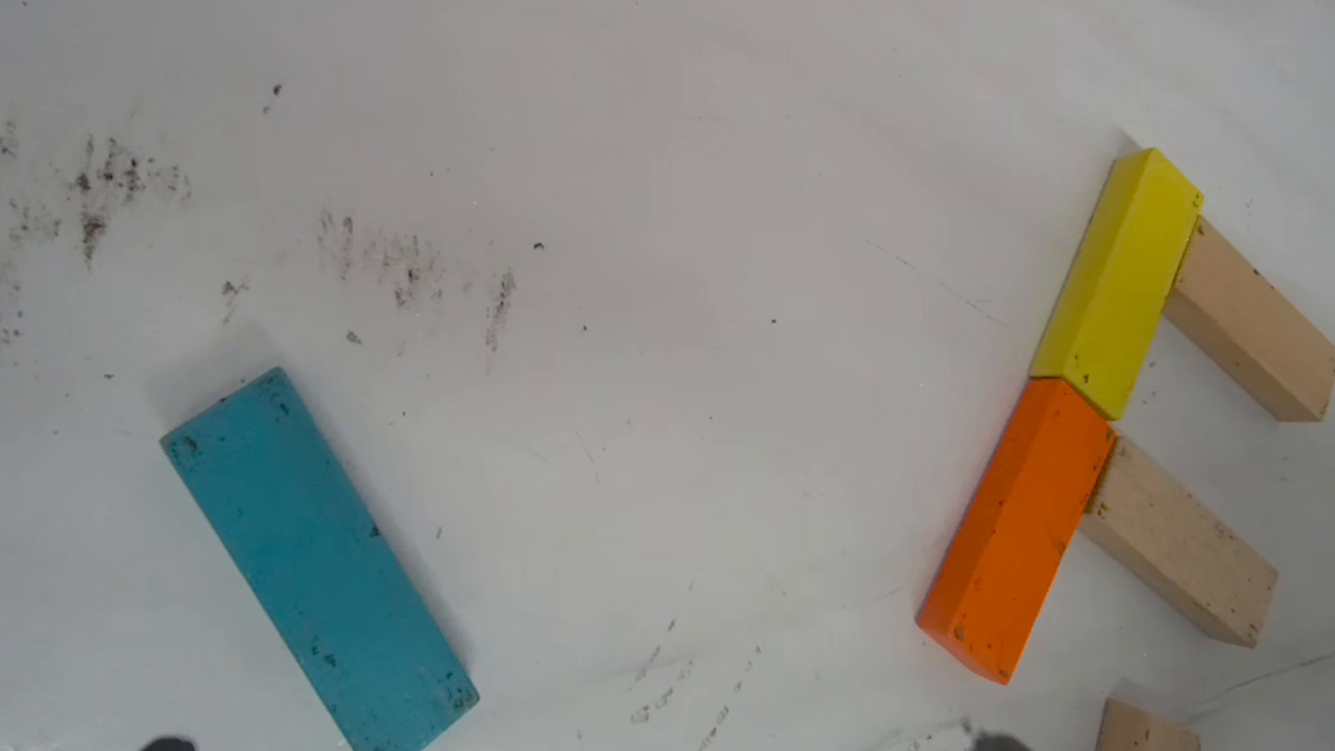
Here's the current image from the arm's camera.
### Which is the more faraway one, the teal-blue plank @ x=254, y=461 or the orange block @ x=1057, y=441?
The orange block

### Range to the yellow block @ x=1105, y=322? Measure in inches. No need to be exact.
10in

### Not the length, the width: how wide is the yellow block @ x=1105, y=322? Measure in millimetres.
33mm

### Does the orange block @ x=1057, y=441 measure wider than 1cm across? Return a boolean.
True

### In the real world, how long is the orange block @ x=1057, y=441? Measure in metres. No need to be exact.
0.09m

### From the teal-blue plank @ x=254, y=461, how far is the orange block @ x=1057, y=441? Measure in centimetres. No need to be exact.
24cm

